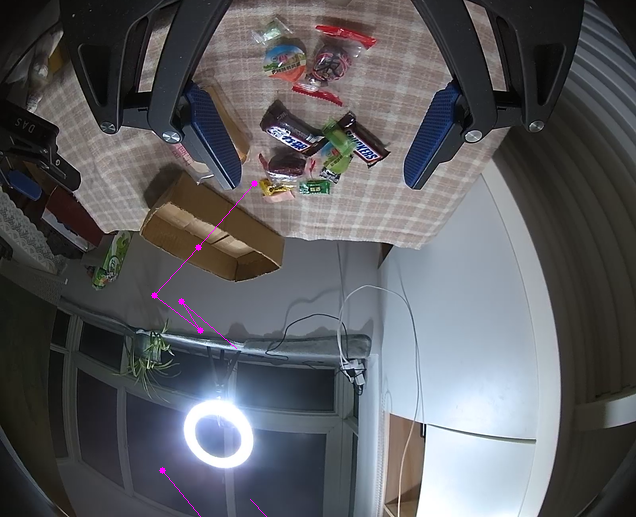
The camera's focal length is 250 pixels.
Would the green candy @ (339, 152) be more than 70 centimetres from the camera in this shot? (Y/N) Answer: N.
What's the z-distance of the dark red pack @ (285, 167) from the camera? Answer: 29.6 centimetres.
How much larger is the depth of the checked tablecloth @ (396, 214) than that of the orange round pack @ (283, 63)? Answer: 23.5 centimetres.
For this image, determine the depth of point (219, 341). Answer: 74.2 centimetres.
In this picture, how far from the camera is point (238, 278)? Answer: 54.8 centimetres.
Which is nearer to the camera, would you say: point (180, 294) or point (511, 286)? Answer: Point (511, 286).
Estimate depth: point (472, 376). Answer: 30.0 centimetres.
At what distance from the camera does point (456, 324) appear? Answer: 38.0 centimetres.
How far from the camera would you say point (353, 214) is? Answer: 42.1 centimetres.
